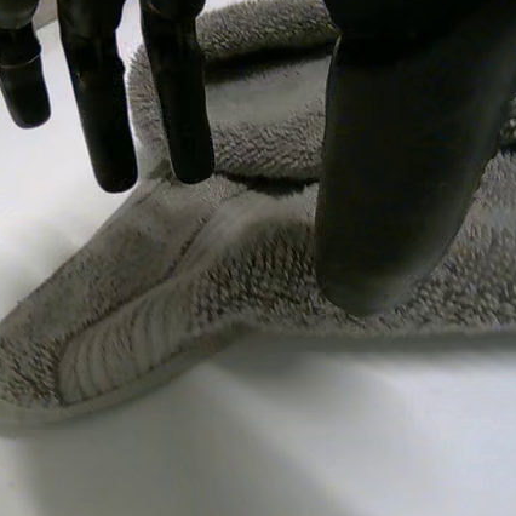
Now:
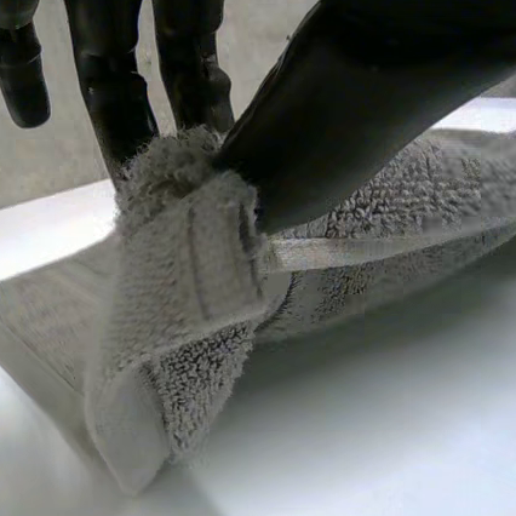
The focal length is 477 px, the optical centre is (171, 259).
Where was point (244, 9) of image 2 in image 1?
out of view
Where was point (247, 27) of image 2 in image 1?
out of view
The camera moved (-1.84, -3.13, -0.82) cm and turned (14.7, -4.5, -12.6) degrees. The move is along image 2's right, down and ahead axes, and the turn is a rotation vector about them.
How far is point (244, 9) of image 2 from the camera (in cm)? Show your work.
In image 1: out of view, so can't triangulate
Depth by eye ≈ 75.3 cm
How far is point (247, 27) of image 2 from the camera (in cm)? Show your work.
In image 1: out of view, so can't triangulate
Depth by eye ≈ 76.6 cm
